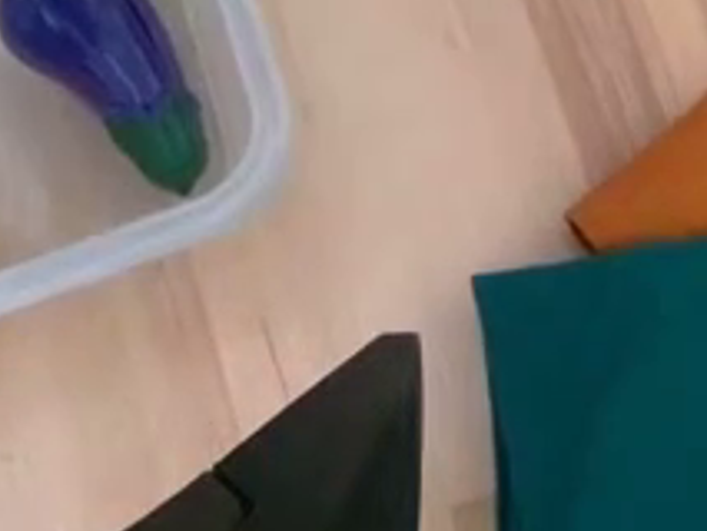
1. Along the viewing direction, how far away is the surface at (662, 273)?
Somewhere near 10.6 inches.
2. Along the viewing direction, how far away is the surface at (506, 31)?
Somewhere near 12.2 inches.
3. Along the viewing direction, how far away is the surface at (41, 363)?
Somewhere near 12.2 inches.
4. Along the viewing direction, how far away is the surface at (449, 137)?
Somewhere near 12.1 inches.
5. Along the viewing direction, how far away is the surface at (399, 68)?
Somewhere near 12.3 inches.
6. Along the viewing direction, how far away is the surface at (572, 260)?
Somewhere near 11.6 inches.
